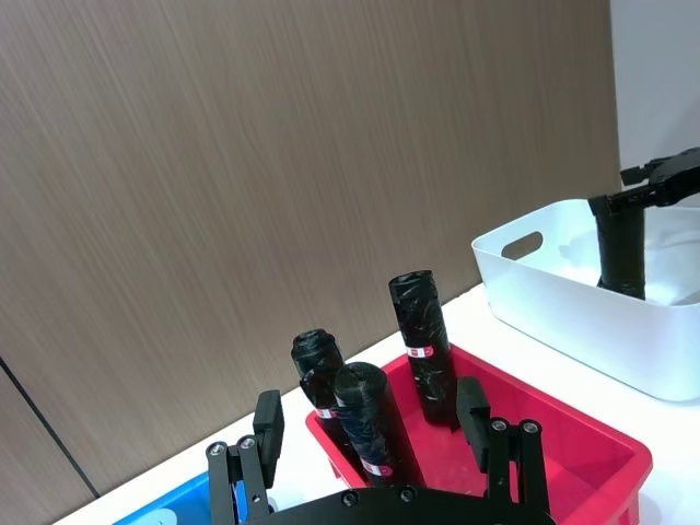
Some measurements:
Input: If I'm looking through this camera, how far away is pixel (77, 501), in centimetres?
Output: Roughly 51.1 centimetres.
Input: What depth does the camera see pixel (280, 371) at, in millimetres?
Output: Roughly 600 millimetres.
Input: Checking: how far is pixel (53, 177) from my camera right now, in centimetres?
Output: Roughly 44.5 centimetres.
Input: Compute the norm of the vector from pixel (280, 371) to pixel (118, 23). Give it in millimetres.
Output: Roughly 455 millimetres.
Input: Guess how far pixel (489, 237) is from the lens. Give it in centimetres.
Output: Roughly 61.7 centimetres.
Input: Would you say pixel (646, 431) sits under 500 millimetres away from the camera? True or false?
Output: True.
